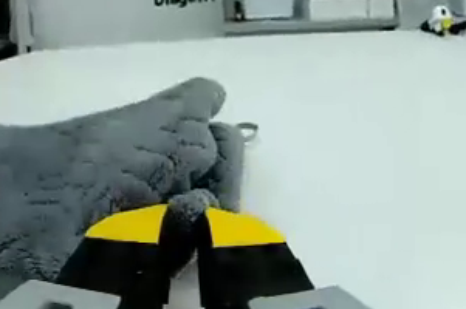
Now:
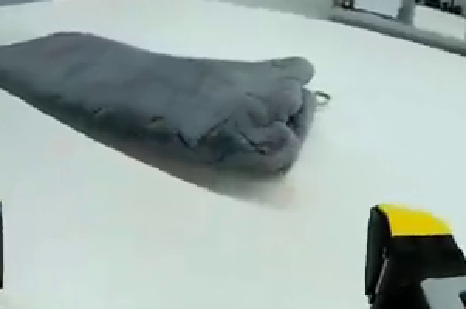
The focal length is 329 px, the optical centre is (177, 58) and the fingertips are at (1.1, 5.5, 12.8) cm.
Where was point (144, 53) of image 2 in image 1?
[3, 130]
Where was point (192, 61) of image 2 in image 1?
[70, 122]
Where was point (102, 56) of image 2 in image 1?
out of view
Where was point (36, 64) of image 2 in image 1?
out of view
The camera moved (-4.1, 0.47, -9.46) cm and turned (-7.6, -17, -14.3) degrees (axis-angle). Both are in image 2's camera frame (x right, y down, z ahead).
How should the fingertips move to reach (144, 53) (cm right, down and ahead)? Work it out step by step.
In image 1: (3, 130)
Lens distortion: too large to triangulate
Depth by eye ≈ 38.0 cm
Right of the camera = (x - centre x) × depth / focal length = (144 - 177) × 38.0 / 329 = -3.8 cm
Down from the camera = (y - centre y) × depth / focal length = (53 - 58) × 38.0 / 329 = -0.6 cm
Offset = (right, down, depth) - fingertips = (-3.8, -0.6, 38.0) - (1.1, 5.5, 12.8) = (-4.9, -6.1, 25.2) cm
Between the fingers? no
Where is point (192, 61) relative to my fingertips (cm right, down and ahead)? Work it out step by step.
In image 1: (70, 122)
Lens distortion: too large to triangulate
Depth by eye ≈ 35.8 cm
Right of the camera = (x - centre x) × depth / focal length = (192 - 177) × 35.8 / 329 = 1.6 cm
Down from the camera = (y - centre y) × depth / focal length = (61 - 58) × 35.8 / 329 = 0.3 cm
Offset = (right, down, depth) - fingertips = (1.6, 0.3, 35.8) - (1.1, 5.5, 12.8) = (0.5, -5.2, 23.0) cm
Between the fingers? no
